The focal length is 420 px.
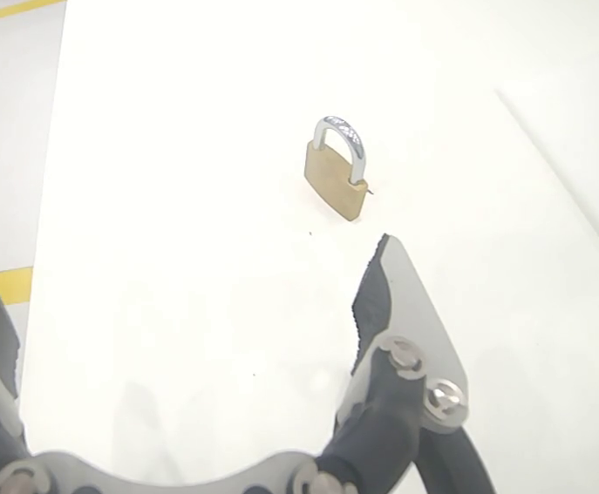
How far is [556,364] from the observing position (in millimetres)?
240

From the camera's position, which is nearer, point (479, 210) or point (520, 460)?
point (520, 460)

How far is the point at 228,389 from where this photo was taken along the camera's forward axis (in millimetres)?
223

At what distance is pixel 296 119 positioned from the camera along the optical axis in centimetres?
31.4

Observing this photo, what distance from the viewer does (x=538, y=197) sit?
0.286 meters

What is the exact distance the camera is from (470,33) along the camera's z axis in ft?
1.180

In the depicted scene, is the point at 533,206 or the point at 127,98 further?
the point at 127,98

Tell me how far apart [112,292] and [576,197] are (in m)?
0.284

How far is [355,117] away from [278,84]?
2.62 inches

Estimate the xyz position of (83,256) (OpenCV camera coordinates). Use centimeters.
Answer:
(-14.0, 0.8, 25.3)

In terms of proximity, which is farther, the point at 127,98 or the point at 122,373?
the point at 127,98

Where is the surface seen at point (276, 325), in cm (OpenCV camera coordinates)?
(-1.3, 4.4, 24.1)

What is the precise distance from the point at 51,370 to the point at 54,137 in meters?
0.193

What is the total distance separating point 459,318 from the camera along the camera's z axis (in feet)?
0.815

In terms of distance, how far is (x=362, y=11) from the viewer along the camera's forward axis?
374mm

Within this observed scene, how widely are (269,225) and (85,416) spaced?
15.7 centimetres

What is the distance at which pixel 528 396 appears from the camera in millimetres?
232
